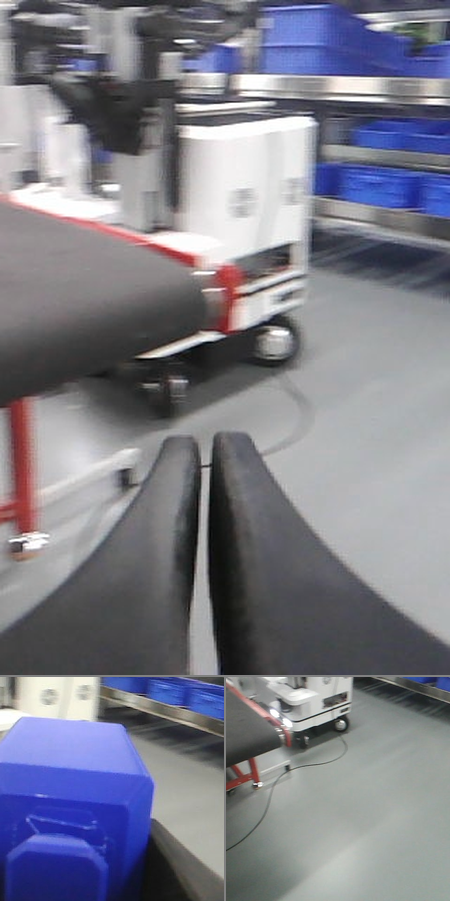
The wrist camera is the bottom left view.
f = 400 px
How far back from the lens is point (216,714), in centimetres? 282 cm
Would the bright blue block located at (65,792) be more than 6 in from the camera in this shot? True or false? false
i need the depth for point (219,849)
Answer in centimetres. 205 cm
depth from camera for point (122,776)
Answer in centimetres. 11 cm
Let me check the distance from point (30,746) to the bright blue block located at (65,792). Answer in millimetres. 29 mm
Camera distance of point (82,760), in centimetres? 11 cm
